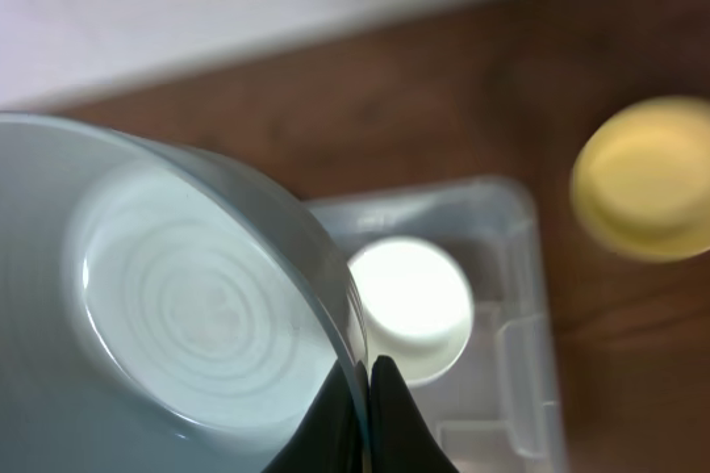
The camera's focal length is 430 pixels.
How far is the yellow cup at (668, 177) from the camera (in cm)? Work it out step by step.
True span ≈ 12.8 cm
Edge pixels: (643, 101), (694, 253)
Span in the image = √((694 − 643)² + (253 − 101)²) = 160 px
Depth = focal length × true span ÷ span in the image = 430 × 12.8 ÷ 160 = 34.4 cm
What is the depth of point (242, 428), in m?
0.15
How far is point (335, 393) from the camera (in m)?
0.07
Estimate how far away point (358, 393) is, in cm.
7.5
